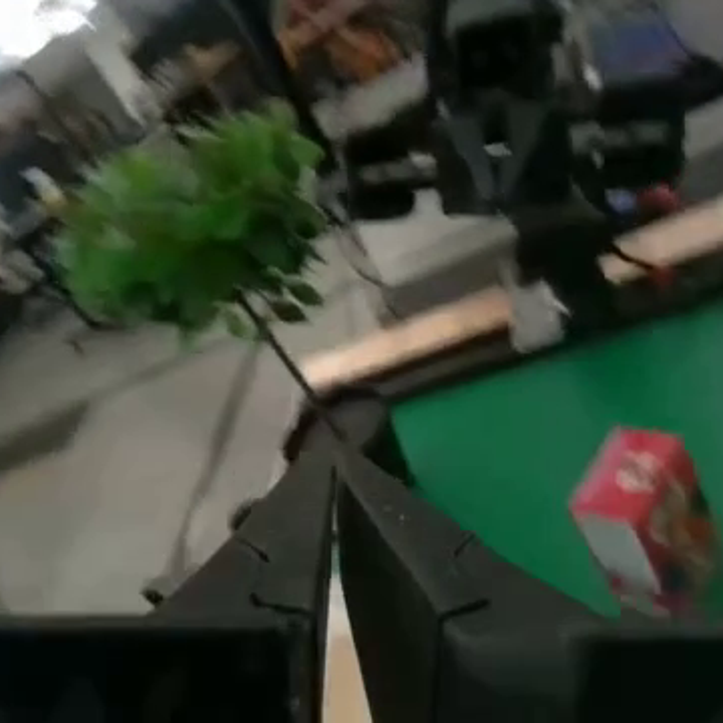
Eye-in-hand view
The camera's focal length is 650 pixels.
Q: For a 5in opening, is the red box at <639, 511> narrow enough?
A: yes
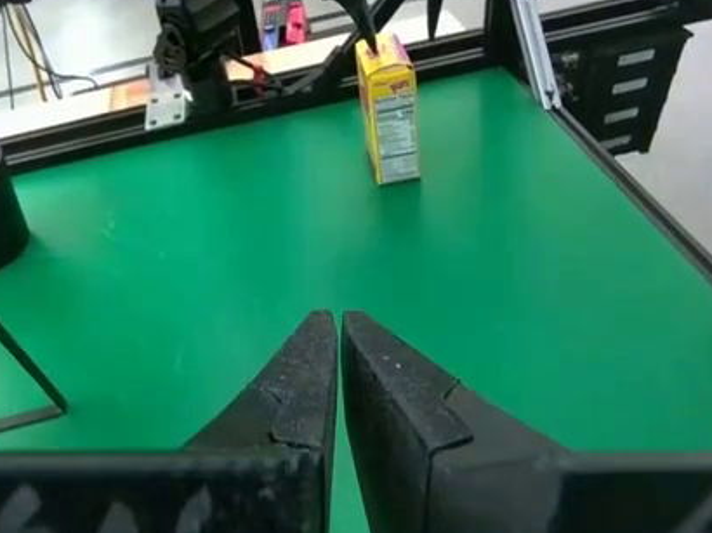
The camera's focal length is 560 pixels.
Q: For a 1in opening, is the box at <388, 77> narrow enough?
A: no
